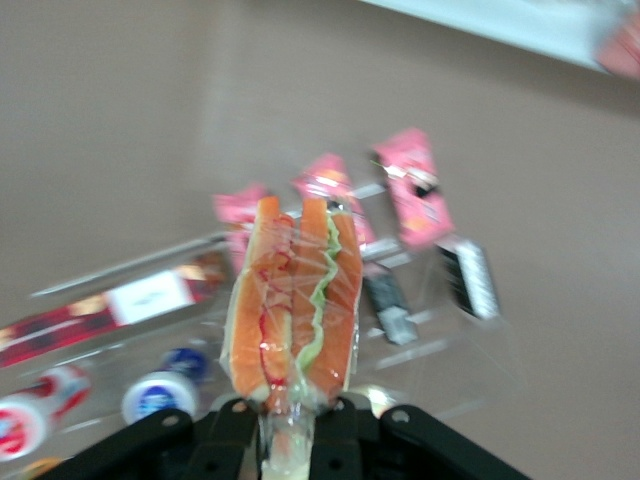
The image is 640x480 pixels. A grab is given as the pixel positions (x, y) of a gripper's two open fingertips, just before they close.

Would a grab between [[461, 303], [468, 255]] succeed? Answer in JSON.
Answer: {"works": false, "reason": "too_narrow"}

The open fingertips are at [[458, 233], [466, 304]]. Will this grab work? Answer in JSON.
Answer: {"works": false, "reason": "finger_hits_object"}

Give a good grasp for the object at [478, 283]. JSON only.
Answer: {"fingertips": [[441, 282], [487, 267]]}

